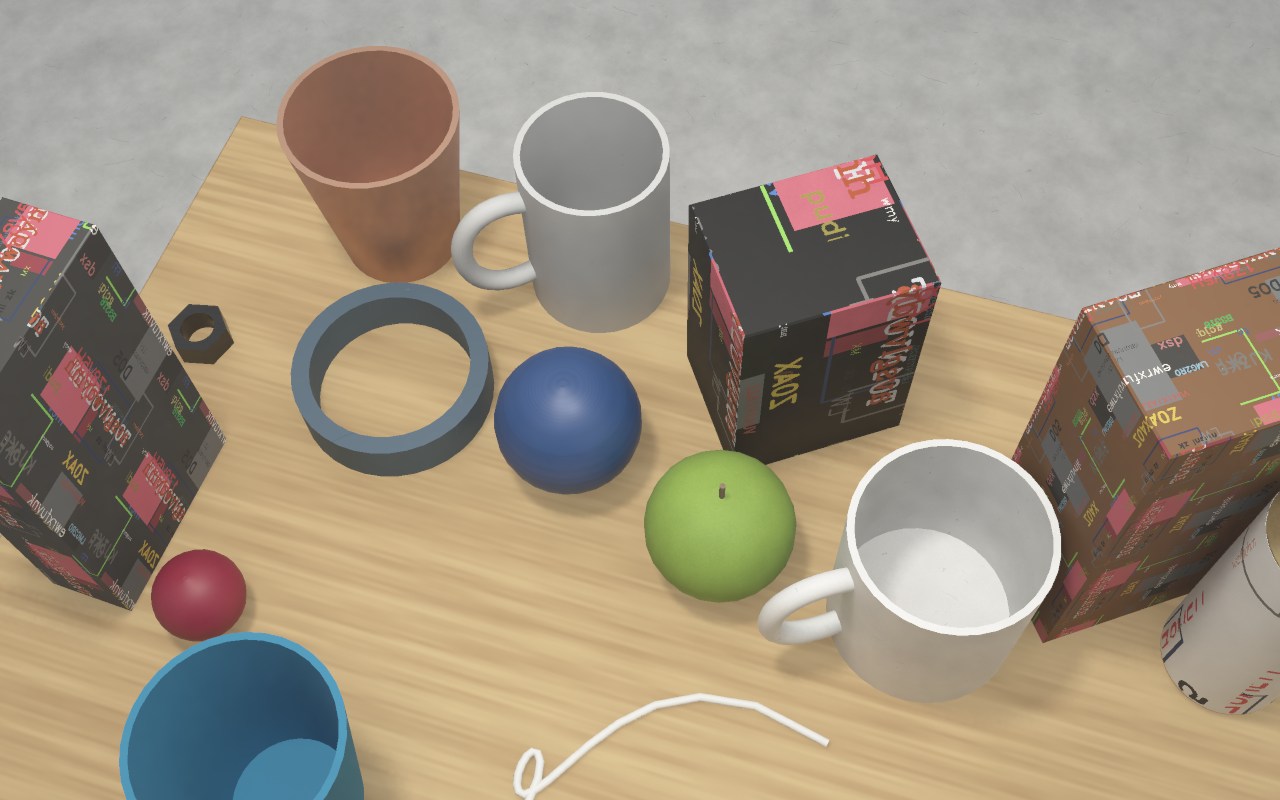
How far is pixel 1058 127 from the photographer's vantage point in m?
1.665

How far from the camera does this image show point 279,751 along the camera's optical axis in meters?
0.597

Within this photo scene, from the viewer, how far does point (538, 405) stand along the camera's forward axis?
607 millimetres

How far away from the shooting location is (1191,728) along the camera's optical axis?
1.960 ft

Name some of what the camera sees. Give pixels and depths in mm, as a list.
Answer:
- nut [195,322]: 699 mm

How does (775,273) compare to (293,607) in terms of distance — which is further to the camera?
(293,607)

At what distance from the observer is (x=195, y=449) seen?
64.6 cm

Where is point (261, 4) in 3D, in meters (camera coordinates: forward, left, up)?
(1.788, 0.479, 0.501)

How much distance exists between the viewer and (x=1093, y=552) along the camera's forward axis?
536mm

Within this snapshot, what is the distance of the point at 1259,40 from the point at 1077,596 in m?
1.392

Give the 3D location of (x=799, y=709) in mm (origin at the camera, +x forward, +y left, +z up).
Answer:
(605, -68, -133)

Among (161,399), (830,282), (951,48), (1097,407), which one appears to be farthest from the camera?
(951,48)

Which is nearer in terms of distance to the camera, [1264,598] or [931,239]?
[1264,598]

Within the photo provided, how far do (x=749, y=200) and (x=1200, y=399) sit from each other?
19.9 centimetres

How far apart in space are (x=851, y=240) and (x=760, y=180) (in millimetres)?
1084

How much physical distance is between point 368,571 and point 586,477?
0.111 meters

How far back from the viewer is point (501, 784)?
593 millimetres

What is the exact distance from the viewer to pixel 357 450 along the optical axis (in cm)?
64.3
